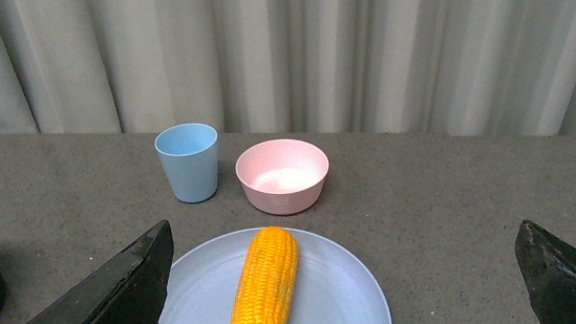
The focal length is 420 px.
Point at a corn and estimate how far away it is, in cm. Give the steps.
Position in the image: (263, 299)
Edges: (235, 301), (289, 312)
Size in pixels = √((289 - 235)² + (312 - 301)²) = 55 px
True size ≈ 4.8 cm
Depth = focal length · true size / size in pixels = 420 · 4.8 / 55 = 36.7 cm
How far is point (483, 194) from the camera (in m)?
0.556
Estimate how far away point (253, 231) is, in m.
0.455
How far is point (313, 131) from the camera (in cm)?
73.5
